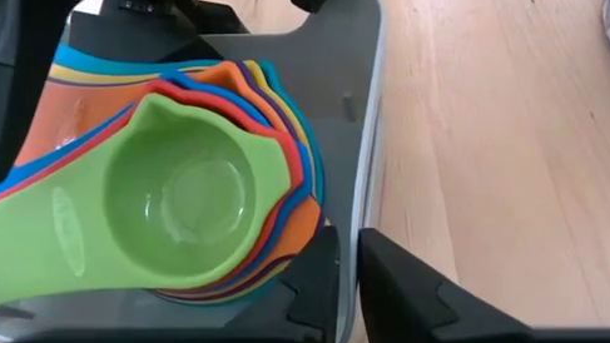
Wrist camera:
How far back from the lens is the spot at 490,134? -> Close to 187 millimeters.
What depth does the camera see the spot at 144,282 at? -> 120 millimeters or so.
Of the spot at 165,267 and the spot at 425,107, which is a longer way from the camera? -> The more distant is the spot at 425,107.
